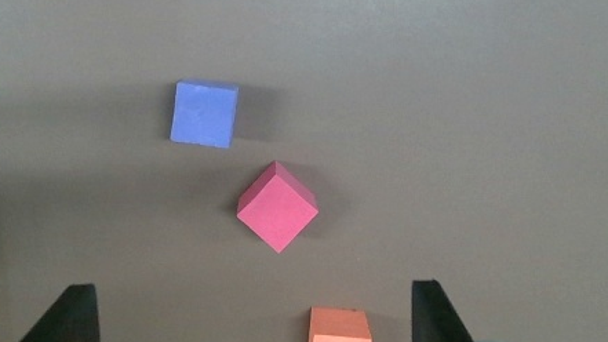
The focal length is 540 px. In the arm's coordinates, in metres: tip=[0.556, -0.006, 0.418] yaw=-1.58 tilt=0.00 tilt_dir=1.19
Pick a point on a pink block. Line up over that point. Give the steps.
Pink block: pixel (277, 206)
Going straight down, the gripper lands at: (278, 105)
Offset right in the image ≈ -0.002 m
Offset up in the image ≈ -0.094 m
Image right, in the arm's axes = (cos(yaw), sin(yaw)) = (cos(-1.58), sin(-1.58)) = (-0.009, -1.000)
Image up, in the arm's axes = (-sin(yaw), cos(yaw)) = (1.000, -0.009)
Move = offset right * image right + offset up * image up = -0.002 * (-0.009, -1.000) + (-0.094) * (1.000, -0.009) = (-0.094, 0.003) m
New position = tip + move = (0.556, -0.006) + (-0.094, 0.003) = (0.462, -0.003) m
Distance to move = sqrt((-0.094)^2 + 0.003^2) = 0.094 m
Already lined up (within 0.02 m)? 0.094 >= 0.02, so no
